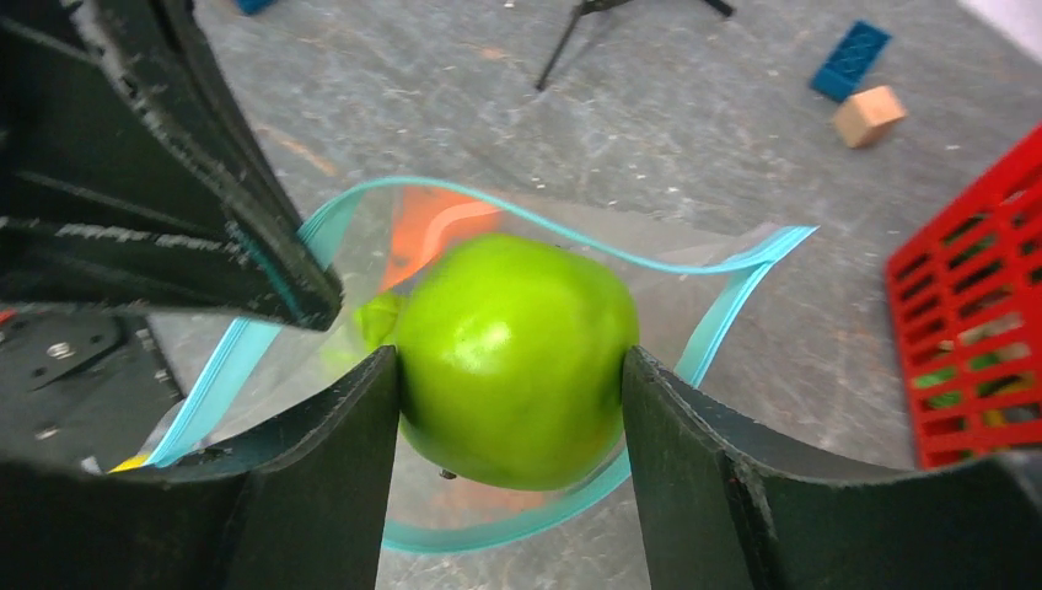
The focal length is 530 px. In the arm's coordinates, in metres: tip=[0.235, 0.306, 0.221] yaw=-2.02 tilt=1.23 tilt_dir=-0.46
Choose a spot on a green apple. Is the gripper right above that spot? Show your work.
Green apple: at (519, 328)
Where the gripper would land: (512, 356)
Gap right in the picture ≈ 0.001 m
Gap up in the picture ≈ 0.002 m
Picture right, in the arm's axes = (cos(yaw), sin(yaw)) = (cos(-2.02), sin(-2.02)) = (-0.434, -0.901)
Picture up, in the arm's axes = (-sin(yaw), cos(yaw)) = (0.901, -0.434)
Move = gap right * picture right + gap up * picture up = 0.001 * (-0.434, -0.901) + 0.002 * (0.901, -0.434) = (0.001, -0.002) m
New position = tip + move = (0.235, 0.306) + (0.001, -0.002) = (0.236, 0.304) m
Distance to move = sqrt(0.001^2 + (-0.002)^2) = 0.002 m
Lined up (within 0.02 m)? 0.002 < 0.02, so yes
